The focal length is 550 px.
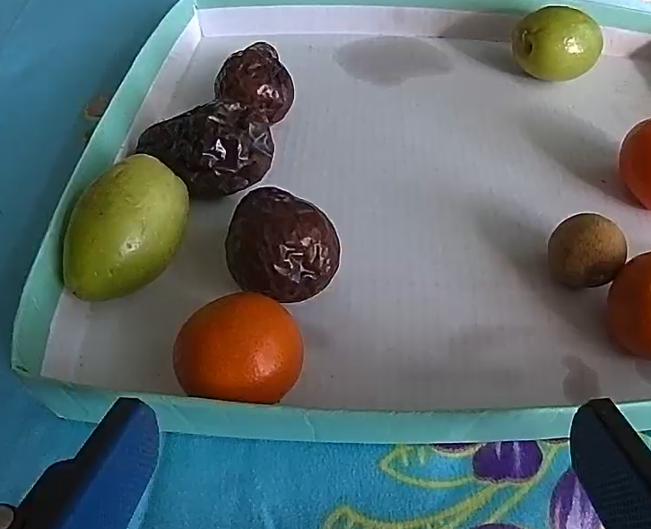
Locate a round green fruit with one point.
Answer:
(555,43)

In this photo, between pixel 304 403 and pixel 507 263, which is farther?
pixel 507 263

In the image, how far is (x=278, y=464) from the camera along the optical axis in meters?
0.15

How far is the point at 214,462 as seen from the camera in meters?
0.15

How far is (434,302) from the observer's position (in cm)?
17.9

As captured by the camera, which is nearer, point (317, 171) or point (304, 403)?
point (304, 403)

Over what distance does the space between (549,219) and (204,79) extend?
17.8cm

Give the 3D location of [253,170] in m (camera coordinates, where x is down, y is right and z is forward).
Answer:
(-0.034, -0.026, 0.197)

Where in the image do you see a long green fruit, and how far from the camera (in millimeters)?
(126, 227), 164 millimeters

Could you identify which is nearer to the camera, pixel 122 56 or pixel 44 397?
pixel 44 397

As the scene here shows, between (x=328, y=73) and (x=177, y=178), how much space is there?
115mm

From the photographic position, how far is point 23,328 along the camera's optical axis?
0.478 feet

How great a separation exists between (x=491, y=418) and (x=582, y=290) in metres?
0.08

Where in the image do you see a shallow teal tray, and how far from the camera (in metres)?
(452, 420), 0.129 metres

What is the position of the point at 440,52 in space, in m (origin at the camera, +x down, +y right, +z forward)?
(-0.112, 0.060, 0.272)

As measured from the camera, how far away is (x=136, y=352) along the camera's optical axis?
0.17 m

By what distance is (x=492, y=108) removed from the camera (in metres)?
0.24

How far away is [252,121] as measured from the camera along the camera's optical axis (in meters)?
0.19

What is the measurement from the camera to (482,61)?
0.875ft

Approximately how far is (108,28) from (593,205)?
0.991 feet
